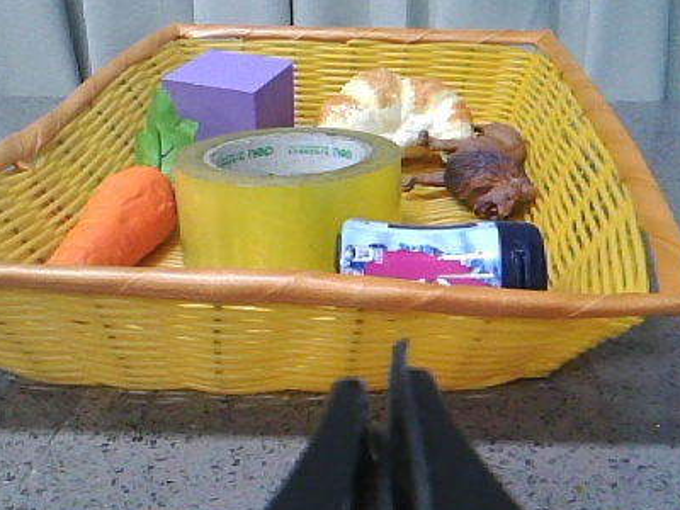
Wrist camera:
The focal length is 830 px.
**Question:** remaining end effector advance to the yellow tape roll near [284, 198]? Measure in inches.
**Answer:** 9.5 inches from the fingertips.

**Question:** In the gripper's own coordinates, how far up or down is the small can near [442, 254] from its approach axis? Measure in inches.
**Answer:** Go 2.1 inches down.

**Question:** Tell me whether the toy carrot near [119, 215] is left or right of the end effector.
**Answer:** It's left for the toy carrot near [119, 215].

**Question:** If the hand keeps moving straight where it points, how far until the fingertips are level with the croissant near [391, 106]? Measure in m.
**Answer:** Approx. 0.403 meters.

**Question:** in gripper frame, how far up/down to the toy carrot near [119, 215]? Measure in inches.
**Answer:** It's 2.6 inches down in the gripper's frame.

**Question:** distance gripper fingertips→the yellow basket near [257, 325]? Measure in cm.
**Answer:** About 15.6 centimeters.

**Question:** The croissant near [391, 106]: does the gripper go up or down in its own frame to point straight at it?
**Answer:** It's down in the gripper's frame.

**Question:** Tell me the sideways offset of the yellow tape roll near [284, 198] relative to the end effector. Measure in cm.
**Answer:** Roughly 4.1 centimeters to the left.

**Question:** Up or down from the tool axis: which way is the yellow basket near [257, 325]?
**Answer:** Go down.

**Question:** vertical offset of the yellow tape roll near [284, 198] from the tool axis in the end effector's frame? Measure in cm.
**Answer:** Move 5.0 centimeters down.

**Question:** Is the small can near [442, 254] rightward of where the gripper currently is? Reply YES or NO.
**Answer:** YES

